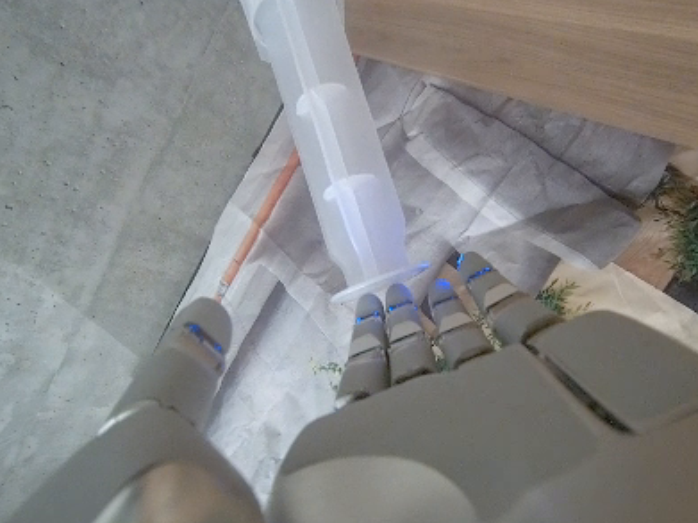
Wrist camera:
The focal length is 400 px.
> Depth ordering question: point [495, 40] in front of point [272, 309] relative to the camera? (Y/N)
Y
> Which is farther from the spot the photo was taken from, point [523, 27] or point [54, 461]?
Given point [523, 27] and point [54, 461], the farther one from the lens is point [54, 461].
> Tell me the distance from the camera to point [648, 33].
The scene depth at point [648, 33] is 31.1 centimetres.
